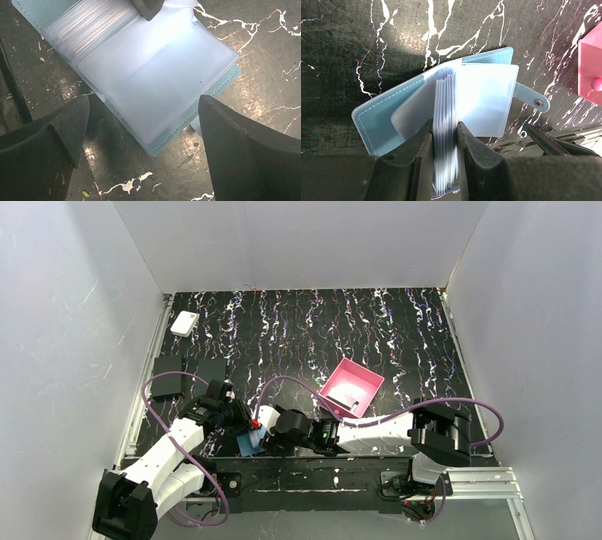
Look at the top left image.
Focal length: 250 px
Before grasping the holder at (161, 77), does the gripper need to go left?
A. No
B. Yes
A. No
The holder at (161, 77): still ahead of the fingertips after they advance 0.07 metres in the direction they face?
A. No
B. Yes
A. No
